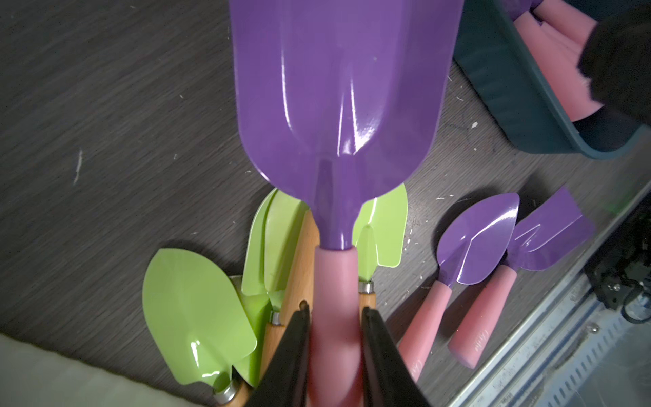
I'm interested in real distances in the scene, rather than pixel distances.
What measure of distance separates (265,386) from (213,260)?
143mm

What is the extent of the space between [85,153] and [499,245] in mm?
355

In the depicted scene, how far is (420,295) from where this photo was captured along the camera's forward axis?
0.227 meters

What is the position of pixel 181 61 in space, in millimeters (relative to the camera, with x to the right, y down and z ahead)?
(-110, -93, 167)

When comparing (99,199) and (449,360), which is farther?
(449,360)

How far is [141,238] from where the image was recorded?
167 mm

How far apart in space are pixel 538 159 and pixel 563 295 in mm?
159

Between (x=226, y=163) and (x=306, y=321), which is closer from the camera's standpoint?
(x=306, y=321)

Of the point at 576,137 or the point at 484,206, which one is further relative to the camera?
the point at 484,206

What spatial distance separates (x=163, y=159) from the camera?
0.168 m

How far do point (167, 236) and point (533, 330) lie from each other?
391mm

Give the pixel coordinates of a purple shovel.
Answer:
[338,105]

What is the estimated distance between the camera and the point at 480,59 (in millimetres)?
191

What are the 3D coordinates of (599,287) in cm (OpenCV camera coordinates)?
(32.5, 10.5, 27.4)

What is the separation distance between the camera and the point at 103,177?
0.160 metres

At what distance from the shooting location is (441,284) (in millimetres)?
218

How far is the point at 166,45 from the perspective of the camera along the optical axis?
0.165 metres

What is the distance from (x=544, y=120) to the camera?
187mm
